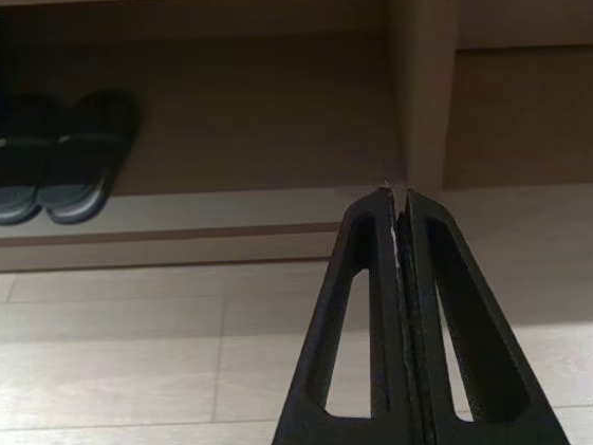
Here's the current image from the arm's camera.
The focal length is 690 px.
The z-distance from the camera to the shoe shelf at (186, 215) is 97.3 centimetres.
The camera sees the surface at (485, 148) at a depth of 114.0 centimetres.
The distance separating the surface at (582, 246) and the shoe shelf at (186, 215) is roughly 57.0 centimetres.
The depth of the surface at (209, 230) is 95.4 centimetres.
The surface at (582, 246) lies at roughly 97.3 centimetres from the camera.
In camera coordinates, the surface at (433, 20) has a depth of 73.1 centimetres.
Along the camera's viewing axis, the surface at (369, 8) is 124.7 centimetres out.
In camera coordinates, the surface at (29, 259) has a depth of 99.6 centimetres.
